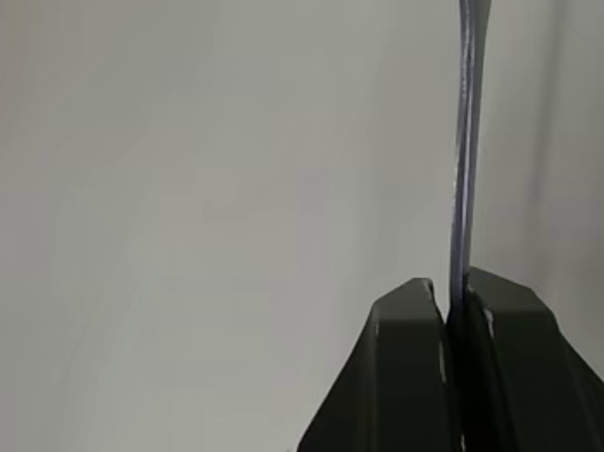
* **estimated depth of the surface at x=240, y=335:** 0.140 meters.
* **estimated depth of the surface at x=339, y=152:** 0.131 meters.
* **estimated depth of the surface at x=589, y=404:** 0.065 meters.
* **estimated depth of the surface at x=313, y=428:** 0.069 meters.
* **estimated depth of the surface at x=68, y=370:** 0.156 meters.
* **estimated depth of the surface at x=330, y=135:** 0.132 meters.
